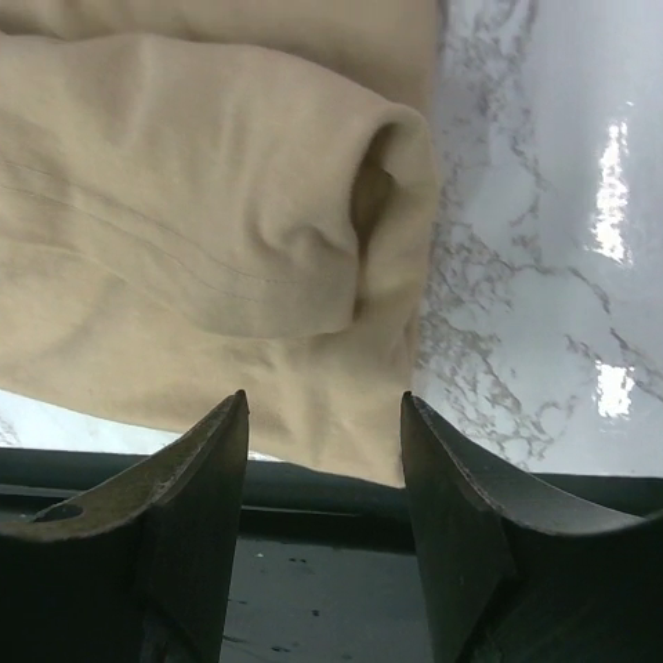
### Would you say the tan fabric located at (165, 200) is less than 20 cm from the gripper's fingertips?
Yes.

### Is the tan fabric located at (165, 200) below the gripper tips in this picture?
No.

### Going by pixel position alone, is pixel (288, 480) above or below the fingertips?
Below.

